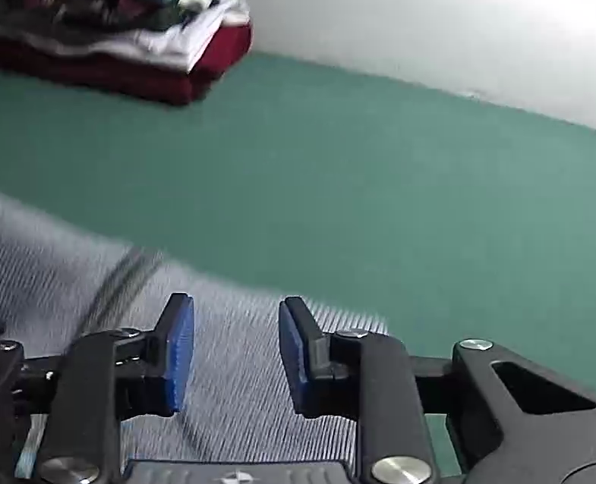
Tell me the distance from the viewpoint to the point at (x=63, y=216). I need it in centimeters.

It's roughly 36.4 cm from the lens.

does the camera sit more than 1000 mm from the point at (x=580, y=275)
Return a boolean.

False

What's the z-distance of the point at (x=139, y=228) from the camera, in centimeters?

Somewhere near 36.8 cm.

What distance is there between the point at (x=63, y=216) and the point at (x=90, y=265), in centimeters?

It comes to 13.6 cm.

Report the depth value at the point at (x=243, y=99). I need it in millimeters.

Depth: 553 mm.

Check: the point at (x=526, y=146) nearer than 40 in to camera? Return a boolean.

True

